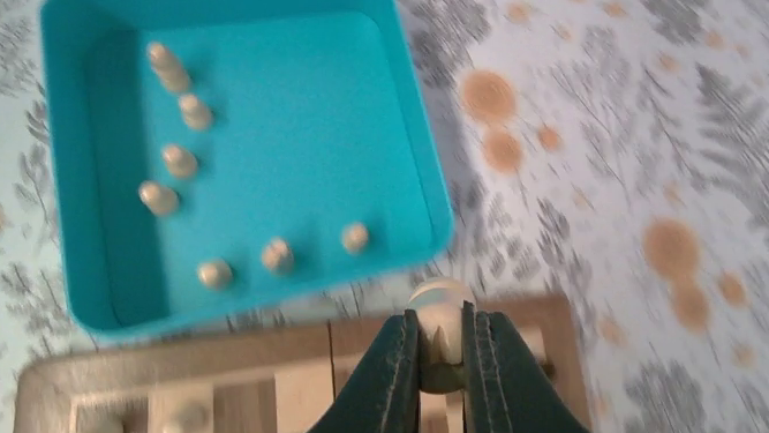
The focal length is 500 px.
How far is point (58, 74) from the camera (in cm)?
25.4
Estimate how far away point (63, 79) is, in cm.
25.9
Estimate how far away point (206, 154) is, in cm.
29.8
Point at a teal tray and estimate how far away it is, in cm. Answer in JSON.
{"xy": [316, 152], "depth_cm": 31.4}
